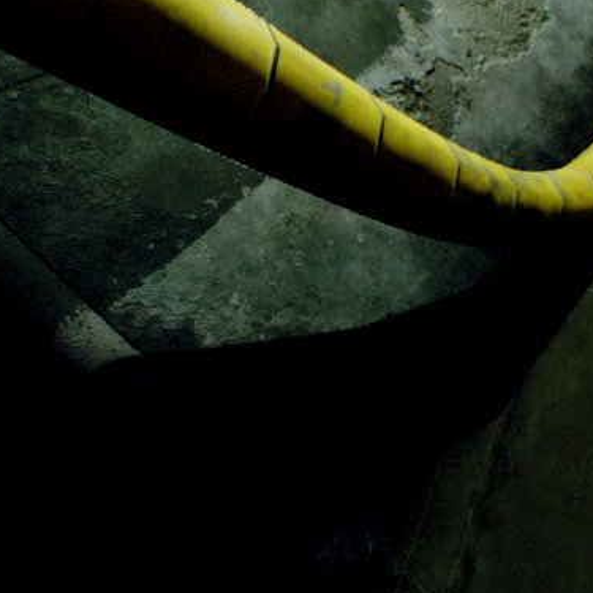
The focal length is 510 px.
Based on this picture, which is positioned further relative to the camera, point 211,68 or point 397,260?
point 397,260

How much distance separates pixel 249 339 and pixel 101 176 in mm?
973

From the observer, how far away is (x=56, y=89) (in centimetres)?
224

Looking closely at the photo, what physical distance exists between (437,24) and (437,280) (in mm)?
1922

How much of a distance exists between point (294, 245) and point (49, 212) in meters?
1.16

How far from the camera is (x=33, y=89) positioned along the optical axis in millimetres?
2178

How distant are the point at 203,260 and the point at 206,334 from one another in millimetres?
366

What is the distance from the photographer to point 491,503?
2.30m

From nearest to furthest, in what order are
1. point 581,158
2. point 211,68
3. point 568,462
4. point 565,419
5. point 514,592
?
point 211,68, point 514,592, point 568,462, point 565,419, point 581,158

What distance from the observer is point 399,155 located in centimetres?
182

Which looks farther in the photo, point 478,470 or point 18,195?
point 478,470

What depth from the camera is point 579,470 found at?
2.25 m

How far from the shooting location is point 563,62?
365 centimetres

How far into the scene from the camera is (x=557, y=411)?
2.53m

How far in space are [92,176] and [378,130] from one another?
4.17 ft

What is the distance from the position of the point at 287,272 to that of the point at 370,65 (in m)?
1.71

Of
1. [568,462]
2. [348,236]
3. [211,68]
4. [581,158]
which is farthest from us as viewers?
[581,158]

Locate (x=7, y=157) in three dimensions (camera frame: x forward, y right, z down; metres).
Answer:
(2.02, -1.15, -0.56)

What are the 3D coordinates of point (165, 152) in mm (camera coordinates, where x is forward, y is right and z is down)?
(2479, -646, -717)

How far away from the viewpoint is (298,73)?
151 cm

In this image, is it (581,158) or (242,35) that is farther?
(581,158)

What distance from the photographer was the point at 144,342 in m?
2.04

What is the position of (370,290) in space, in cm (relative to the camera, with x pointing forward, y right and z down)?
(279, 41, -4)
